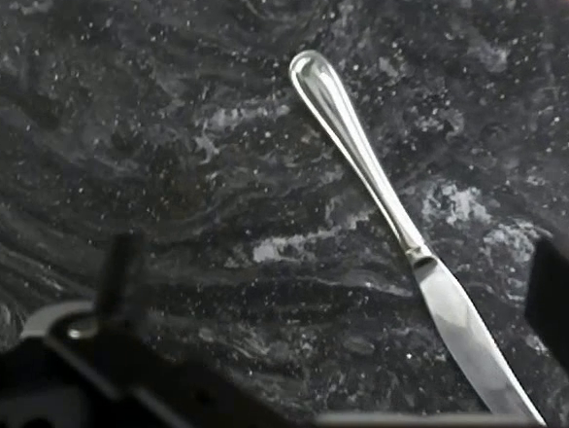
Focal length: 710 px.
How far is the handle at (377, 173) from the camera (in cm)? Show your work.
True size ≈ 11.5 cm
Edge pixels: (298, 54), (433, 257)
Size in the image = √((433 - 298)² + (257 - 54)²) = 244 px
Distance from the camera = focal length · true size / size in the image = 710 · 11.5 / 244 = 33.5 cm
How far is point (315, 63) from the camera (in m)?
0.33
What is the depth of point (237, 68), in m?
0.35
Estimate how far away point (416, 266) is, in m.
0.34
